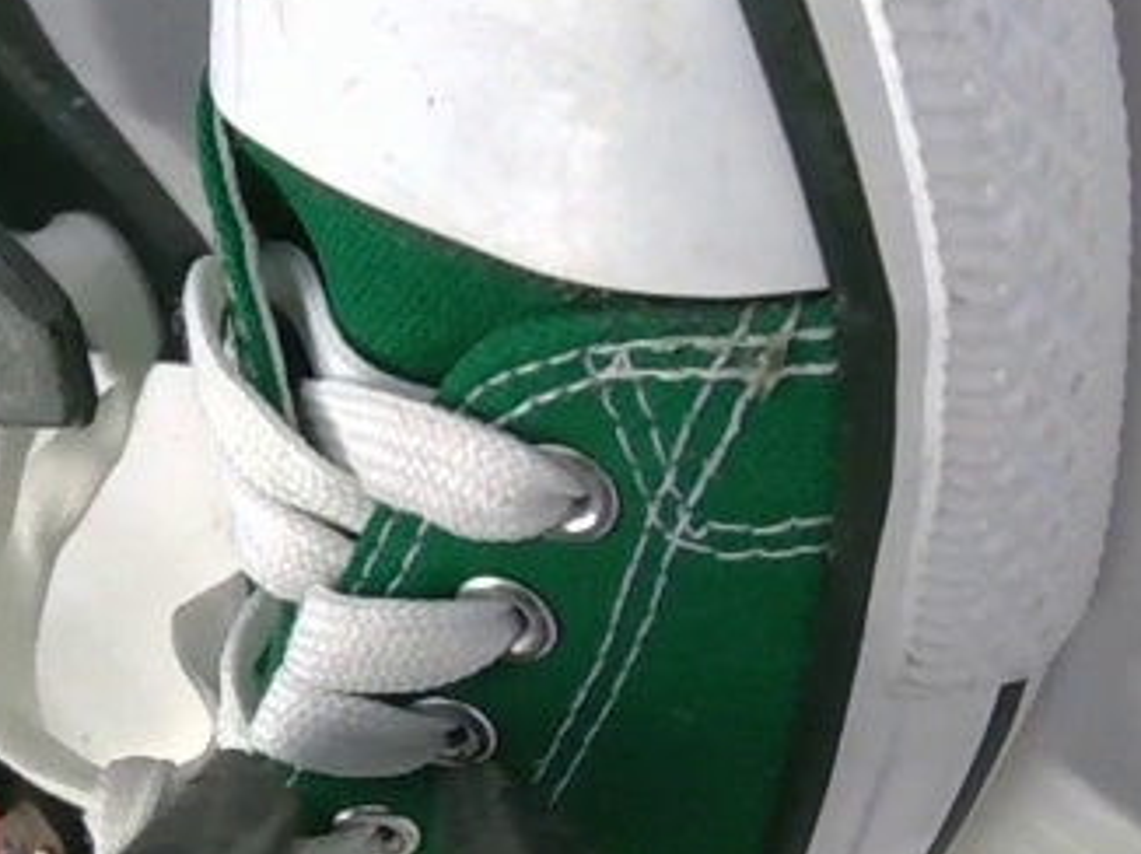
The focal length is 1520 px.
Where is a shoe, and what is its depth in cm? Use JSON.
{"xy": [663, 295], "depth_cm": 11.1}
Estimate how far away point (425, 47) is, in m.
0.113
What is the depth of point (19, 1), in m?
0.192
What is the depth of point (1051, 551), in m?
0.120
